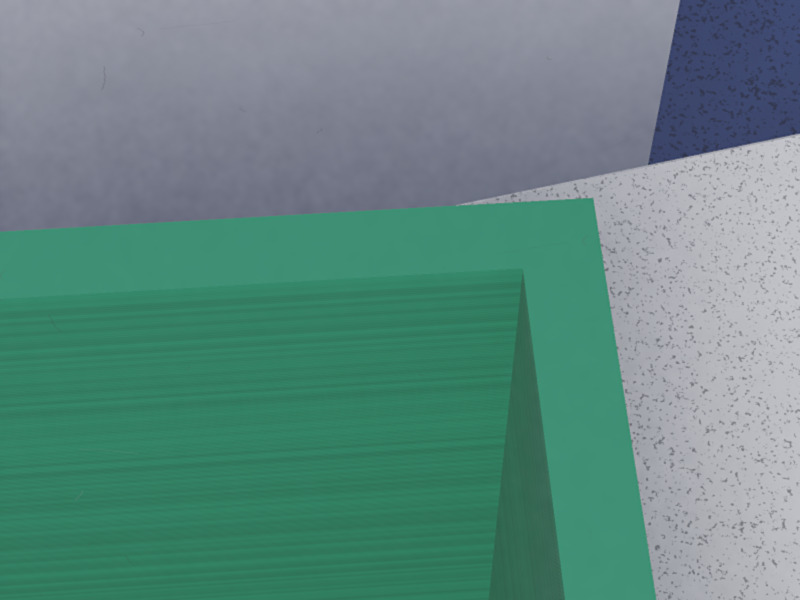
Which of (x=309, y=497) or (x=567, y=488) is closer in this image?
(x=567, y=488)

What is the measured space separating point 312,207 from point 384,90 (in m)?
0.11

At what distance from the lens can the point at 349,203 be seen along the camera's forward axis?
3.468ft

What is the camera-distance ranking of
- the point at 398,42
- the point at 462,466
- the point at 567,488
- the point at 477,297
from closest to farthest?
the point at 567,488 → the point at 477,297 → the point at 462,466 → the point at 398,42

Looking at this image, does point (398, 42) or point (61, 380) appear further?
point (398, 42)

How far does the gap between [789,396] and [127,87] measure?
1.739ft

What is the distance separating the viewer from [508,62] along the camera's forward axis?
98.3 centimetres

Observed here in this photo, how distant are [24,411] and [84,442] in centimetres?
1.6

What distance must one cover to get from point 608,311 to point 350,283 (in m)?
0.04

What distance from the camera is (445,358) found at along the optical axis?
1.021 ft

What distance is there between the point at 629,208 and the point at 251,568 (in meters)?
0.18

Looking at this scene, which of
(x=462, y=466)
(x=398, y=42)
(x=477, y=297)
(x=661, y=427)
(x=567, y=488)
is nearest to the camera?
(x=567, y=488)

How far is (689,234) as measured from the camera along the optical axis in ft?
1.64

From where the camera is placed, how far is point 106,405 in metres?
0.32

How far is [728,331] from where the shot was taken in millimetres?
483

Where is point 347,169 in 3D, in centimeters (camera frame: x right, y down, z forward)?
(-3.1, -7.6, 102.8)

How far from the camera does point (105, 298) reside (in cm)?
28.8

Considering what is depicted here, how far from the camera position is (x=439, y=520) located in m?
0.37

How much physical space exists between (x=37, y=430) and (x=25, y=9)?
0.57m

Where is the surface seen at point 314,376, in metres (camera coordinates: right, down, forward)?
(-0.015, 0.014, 0.313)

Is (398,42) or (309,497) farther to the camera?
(398,42)

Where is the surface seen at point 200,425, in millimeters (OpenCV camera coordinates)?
(-37, 23, 326)

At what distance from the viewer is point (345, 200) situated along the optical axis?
3.457ft
